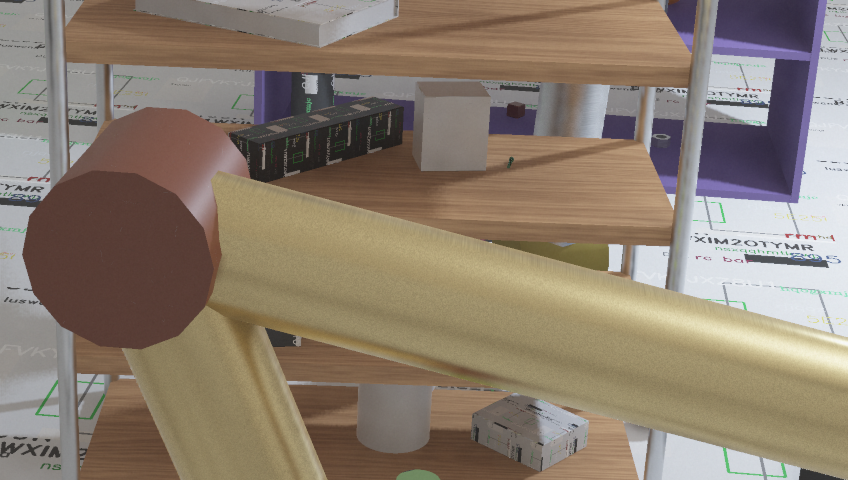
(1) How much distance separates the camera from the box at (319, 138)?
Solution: 1.5 m
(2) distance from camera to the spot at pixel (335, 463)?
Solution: 1.6 m
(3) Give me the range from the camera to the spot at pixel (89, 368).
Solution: 1.4 m
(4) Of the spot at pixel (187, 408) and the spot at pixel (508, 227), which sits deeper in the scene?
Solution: The spot at pixel (508, 227)
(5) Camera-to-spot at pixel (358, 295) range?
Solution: 0.8 m
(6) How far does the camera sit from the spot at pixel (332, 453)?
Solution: 1.6 m
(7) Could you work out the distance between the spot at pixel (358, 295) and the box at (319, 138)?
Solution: 0.6 m
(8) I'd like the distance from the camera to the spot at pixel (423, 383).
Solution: 1.4 m
